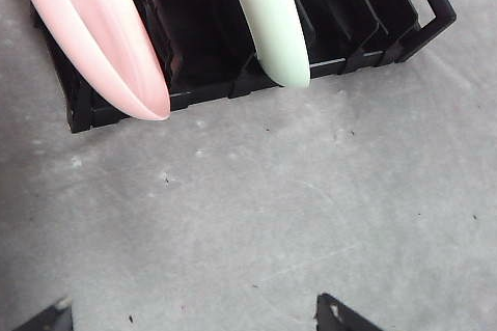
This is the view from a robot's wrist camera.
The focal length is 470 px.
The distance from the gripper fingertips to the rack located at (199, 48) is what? 37.9 cm
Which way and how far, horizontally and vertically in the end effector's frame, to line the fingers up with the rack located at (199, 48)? 0.3 cm to the right; 4.7 cm up
